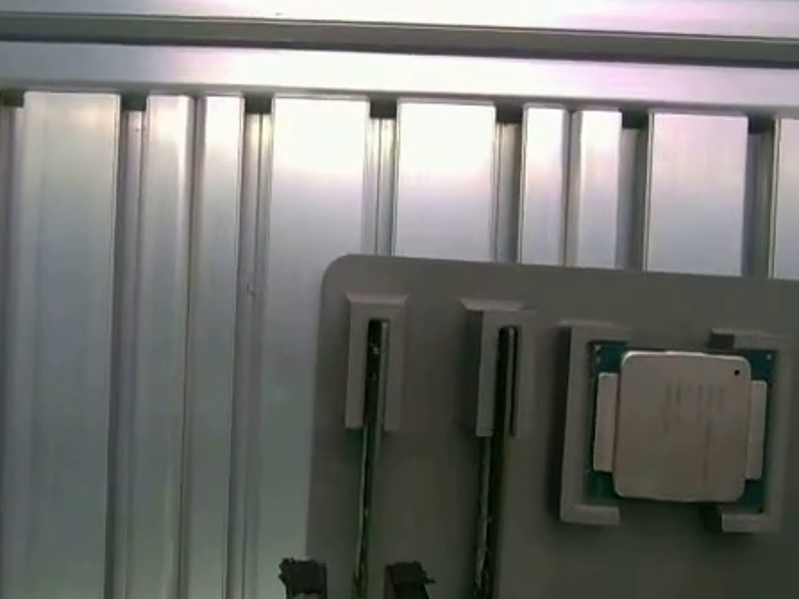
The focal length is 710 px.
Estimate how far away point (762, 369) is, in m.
0.202
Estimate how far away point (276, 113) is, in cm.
22.2
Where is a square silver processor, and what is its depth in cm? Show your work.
Position in the image: (685, 401)
Endpoints: (680, 501), (686, 353)
Span in pixels = sqrt((686 - 680)^2 + (501 - 353)^2) = 148 px
True span ≈ 4.3 cm
Distance = focal length * true span / span in pixels = 710 * 4.3 / 148 = 20.6 cm
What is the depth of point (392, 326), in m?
0.194
